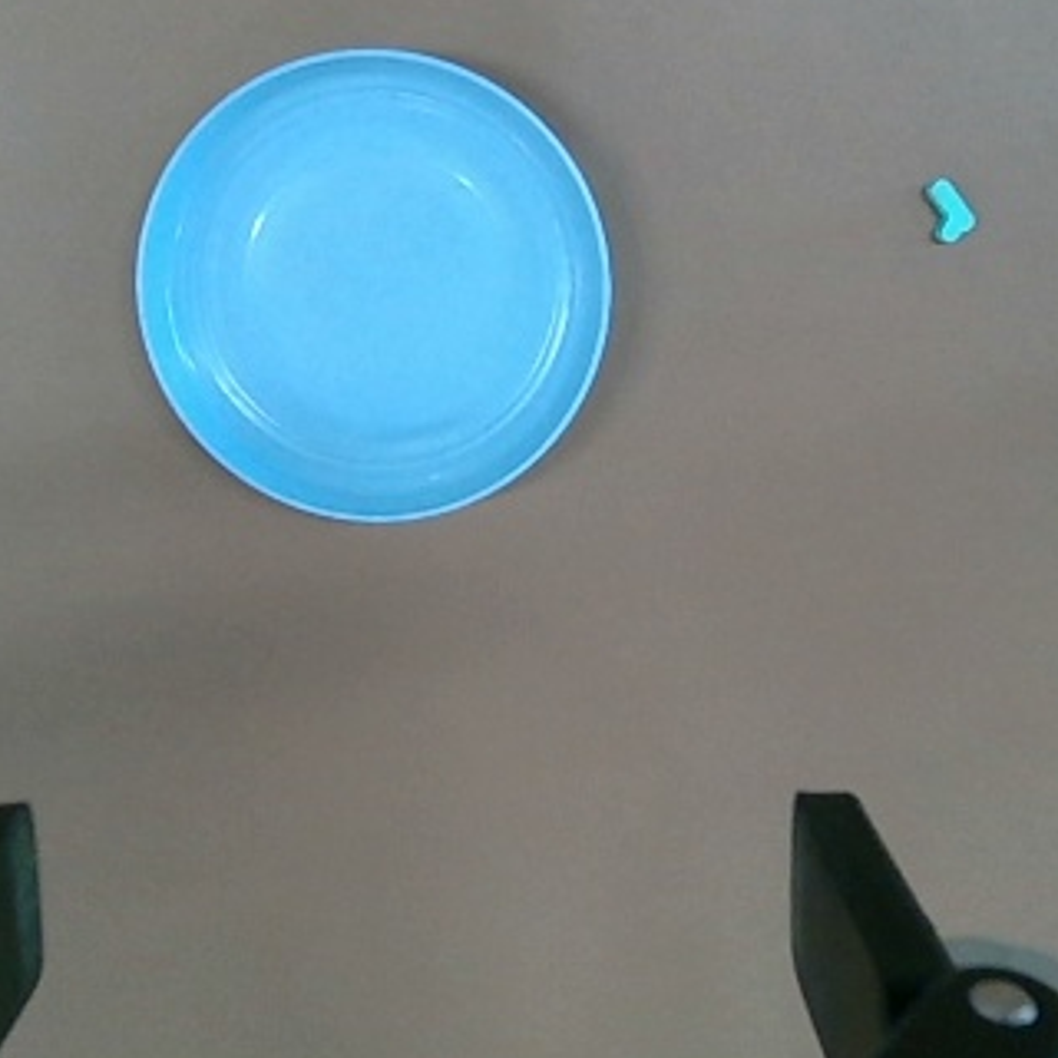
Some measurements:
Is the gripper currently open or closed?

The gripper is open.

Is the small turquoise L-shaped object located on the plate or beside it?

Beside the plate

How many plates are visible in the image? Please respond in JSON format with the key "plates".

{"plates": 1}

how wide would u say the blue plate at pixel (378, 285) is
Round it.

~20 cm

